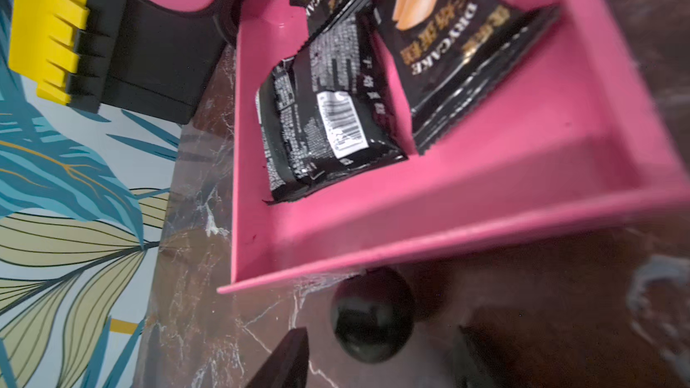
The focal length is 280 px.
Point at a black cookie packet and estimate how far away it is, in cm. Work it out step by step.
Position in the image: (326, 117)
Opposite edges: (303, 46), (339, 180)
Apparent size = sqrt((339 - 303)**2 + (180 - 46)**2) = 139 px
Physical size ~ 6.1 cm
Distance from the camera = focal length * physical size / apparent size = 280 * 6.1 / 139 = 12.3 cm
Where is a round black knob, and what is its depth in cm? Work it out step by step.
Position in the image: (373, 299)
Opposite edges: (333, 331), (414, 303)
Apparent size = sqrt((414 - 333)**2 + (331 - 303)**2) = 86 px
Physical size ~ 2.9 cm
Distance from the camera = focal length * physical size / apparent size = 280 * 2.9 / 86 = 9.4 cm
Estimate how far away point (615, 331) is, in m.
0.07
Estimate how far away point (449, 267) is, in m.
0.11
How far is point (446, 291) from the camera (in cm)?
10.7
